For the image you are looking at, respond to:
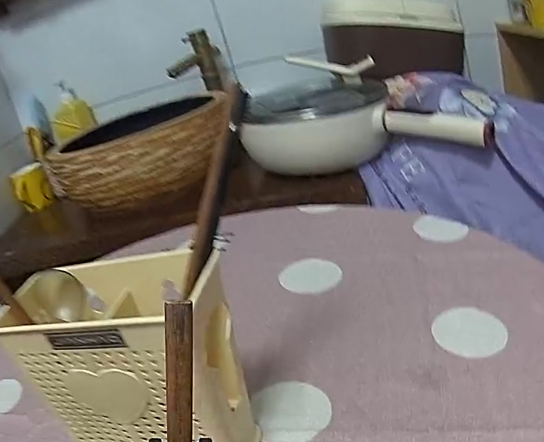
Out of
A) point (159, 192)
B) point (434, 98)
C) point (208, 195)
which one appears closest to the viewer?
point (208, 195)

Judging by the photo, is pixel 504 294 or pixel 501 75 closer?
pixel 504 294

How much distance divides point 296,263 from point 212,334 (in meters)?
0.310

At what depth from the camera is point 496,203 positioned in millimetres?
675

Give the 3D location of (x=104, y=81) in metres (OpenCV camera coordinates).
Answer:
(-0.409, -0.377, 1.148)

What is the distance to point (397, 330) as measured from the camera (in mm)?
419

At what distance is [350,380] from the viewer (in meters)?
0.372

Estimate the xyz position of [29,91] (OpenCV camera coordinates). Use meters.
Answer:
(-0.627, -0.381, 1.143)

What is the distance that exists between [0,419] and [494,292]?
520mm

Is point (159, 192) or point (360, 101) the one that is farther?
point (159, 192)

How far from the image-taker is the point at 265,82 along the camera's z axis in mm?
1165

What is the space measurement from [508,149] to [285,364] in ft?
1.644

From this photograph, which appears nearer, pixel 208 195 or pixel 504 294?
pixel 208 195

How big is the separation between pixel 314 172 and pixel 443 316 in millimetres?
427

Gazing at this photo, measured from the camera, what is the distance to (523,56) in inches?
42.75

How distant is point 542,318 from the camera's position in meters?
0.390

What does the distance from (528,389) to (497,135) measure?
0.462 m

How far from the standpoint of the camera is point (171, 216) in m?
0.798

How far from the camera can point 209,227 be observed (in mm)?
275

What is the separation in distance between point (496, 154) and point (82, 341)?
0.654 metres

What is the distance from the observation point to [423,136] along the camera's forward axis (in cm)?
72.3

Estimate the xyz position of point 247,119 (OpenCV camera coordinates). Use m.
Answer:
(-0.037, -0.171, 0.792)

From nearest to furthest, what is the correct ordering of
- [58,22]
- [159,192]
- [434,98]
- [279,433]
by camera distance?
[279,433] → [434,98] → [159,192] → [58,22]
